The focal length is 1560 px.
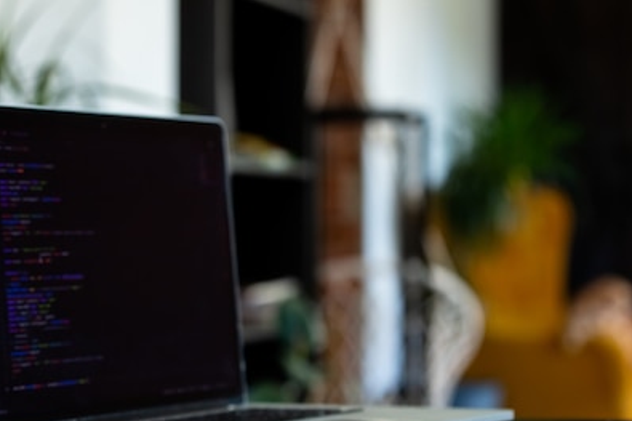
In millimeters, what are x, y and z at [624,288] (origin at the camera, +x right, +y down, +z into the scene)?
(1173, 298, 5932)

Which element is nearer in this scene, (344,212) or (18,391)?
(18,391)

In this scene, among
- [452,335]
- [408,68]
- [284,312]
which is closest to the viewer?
[284,312]

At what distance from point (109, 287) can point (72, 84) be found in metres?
1.80

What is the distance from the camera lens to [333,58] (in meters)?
5.56

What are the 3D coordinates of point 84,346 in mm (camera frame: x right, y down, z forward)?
(-178, 104, 1194)

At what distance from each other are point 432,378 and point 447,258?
124 cm

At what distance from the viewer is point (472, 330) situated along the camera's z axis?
16.9 feet

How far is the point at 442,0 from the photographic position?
23.1 ft

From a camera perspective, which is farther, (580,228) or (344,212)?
(580,228)

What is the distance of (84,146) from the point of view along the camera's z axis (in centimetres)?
124

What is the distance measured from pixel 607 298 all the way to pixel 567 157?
76.2 inches

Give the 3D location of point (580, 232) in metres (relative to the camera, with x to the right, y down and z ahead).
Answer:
(1.25, 0.11, 7.40)

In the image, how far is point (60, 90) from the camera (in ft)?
9.02

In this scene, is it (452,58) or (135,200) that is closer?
(135,200)

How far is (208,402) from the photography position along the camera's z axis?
1333 millimetres

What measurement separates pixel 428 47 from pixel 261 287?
329 centimetres

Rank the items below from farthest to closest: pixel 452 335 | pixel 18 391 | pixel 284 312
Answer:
pixel 452 335 > pixel 284 312 > pixel 18 391

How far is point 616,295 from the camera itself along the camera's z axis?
566cm

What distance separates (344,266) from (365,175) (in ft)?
1.48

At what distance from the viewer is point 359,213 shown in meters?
5.61

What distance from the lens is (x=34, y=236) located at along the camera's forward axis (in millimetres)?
1160

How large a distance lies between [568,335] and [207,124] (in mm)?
4031
